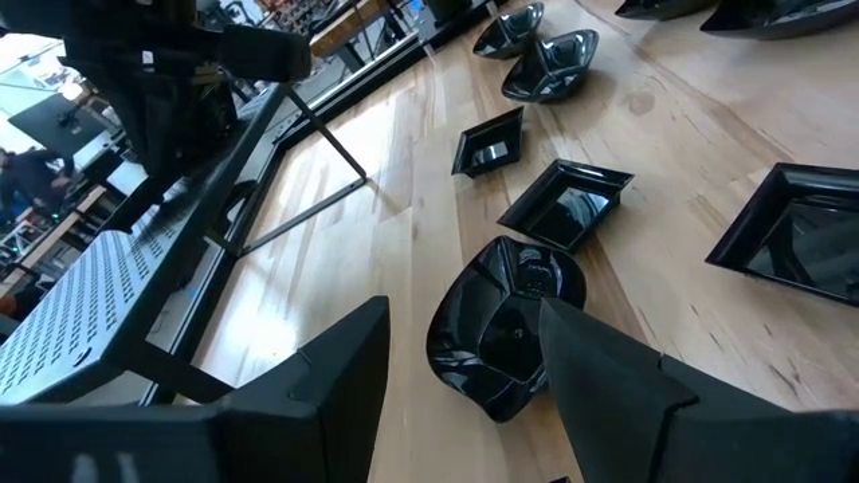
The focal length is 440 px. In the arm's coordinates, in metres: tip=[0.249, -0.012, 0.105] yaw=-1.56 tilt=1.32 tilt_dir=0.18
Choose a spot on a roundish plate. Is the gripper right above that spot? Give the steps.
Roundish plate: pixel (503, 322)
Spot straight below the gripper: below the image
Gap right in the image ≈ -0.027 m
Gap up in the image ≈ 0.088 m
Image right, in the arm's axes = (cos(yaw), sin(yaw)) = (cos(-1.56), sin(-1.56)) = (0.011, -1.000)
Image up, in the arm's axes = (-sin(yaw), cos(yaw)) = (1.000, 0.011)
Move = gap right × image right + gap up × image up = -0.027 × (0.011, -1.000) + 0.088 × (1.000, 0.011) = (0.088, 0.028) m
Target = tip + move = (0.249, -0.012) + (0.088, 0.028) = (0.337, 0.016) m
Distance to move = √(0.088² + 0.028²) = 0.092 m
Lined up (within 0.02 m)? 0.092 ≥ 0.02, so no
